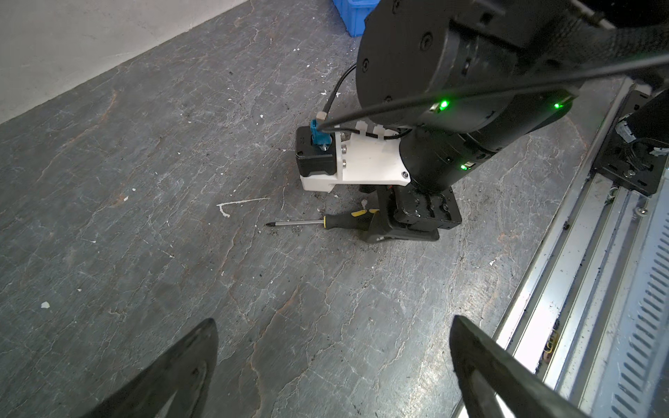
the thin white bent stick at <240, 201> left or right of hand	left
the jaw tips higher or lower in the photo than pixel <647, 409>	higher
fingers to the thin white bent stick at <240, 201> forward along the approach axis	22.3 centimeters
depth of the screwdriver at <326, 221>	28.8 centimeters
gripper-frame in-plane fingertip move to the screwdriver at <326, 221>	left: 0.6 centimeters / down: 6.2 centimeters
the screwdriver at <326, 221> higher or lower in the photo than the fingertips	higher
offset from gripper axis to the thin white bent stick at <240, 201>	left: 12.2 centimeters / down: 5.5 centimeters
